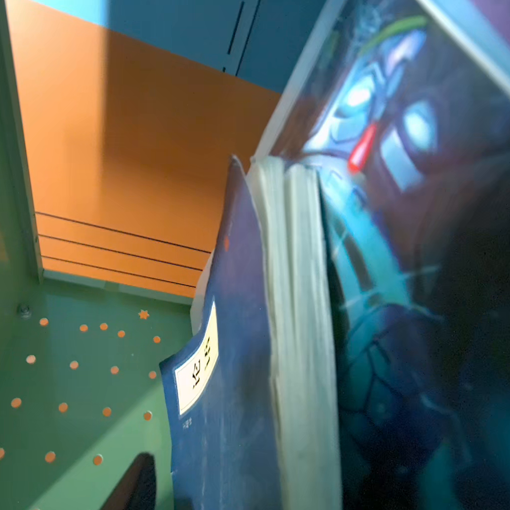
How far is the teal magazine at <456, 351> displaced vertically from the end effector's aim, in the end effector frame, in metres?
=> Moving 0.048 meters up aligns it.
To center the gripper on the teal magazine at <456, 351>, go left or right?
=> I'd say right.
